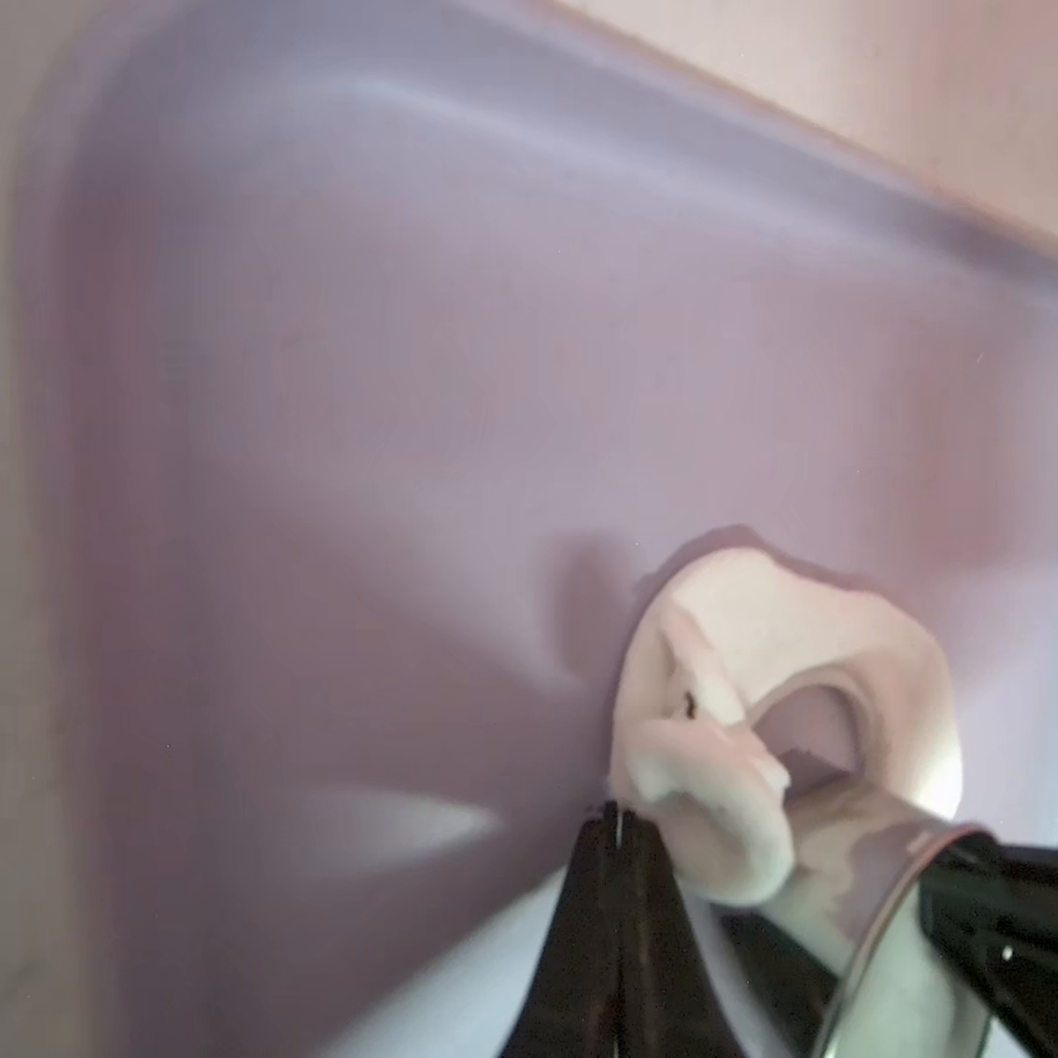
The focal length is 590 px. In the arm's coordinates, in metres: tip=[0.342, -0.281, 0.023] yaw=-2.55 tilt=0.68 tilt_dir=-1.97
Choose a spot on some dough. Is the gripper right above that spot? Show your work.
Dough: at (688, 732)
Where the gripper would land: (584, 826)
Gap right in the image ≈ 0.015 m
Gap up in the image ≈ 0.017 m
Image right, in the arm's axes = (cos(yaw), sin(yaw)) = (cos(-2.55), sin(-2.55)) = (-0.830, -0.558)
Image up, in the arm's axes = (-sin(yaw), cos(yaw)) = (0.558, -0.830)
Move = gap right * image right + gap up * image up = 0.015 * (-0.830, -0.558) + 0.017 * (0.558, -0.830) = (-0.003, -0.022) m
New position = tip + move = (0.342, -0.281) + (-0.003, -0.022) = (0.339, -0.303) m
Distance to move = sqrt((-0.003)^2 + (-0.022)^2) = 0.022 m
Lined up (within 0.02 m)? 0.022 >= 0.02, so no
